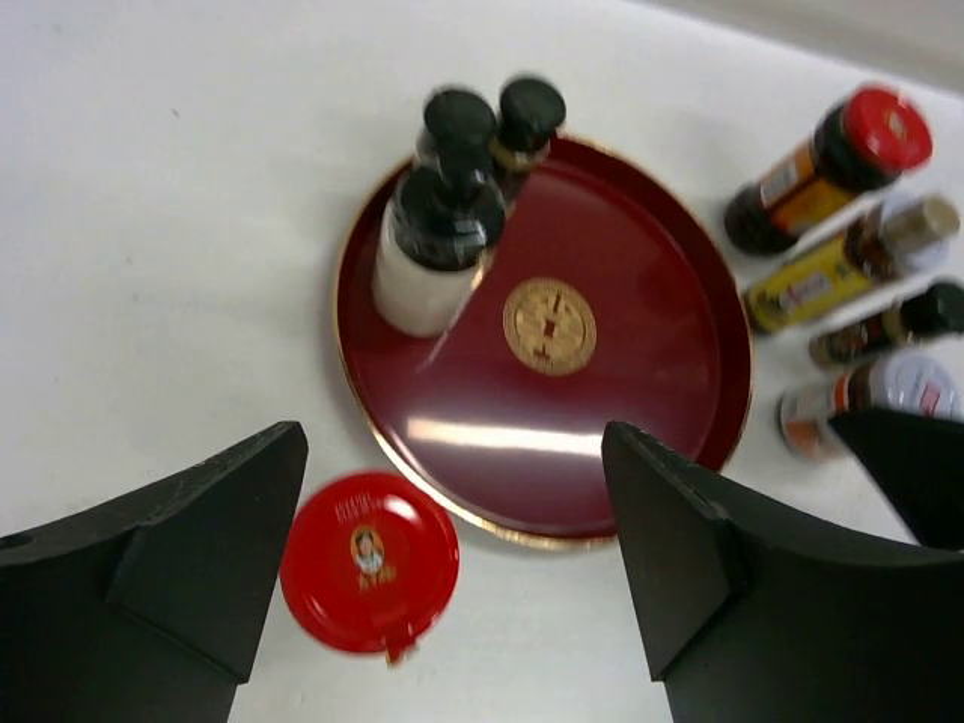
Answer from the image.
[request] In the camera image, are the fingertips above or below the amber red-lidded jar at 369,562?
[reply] above
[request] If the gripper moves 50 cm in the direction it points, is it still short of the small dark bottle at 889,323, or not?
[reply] no
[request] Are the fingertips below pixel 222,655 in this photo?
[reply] no
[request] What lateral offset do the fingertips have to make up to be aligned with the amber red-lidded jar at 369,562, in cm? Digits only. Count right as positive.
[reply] -3.2
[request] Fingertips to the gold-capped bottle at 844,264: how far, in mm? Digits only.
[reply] 352
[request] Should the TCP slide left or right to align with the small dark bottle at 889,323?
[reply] right
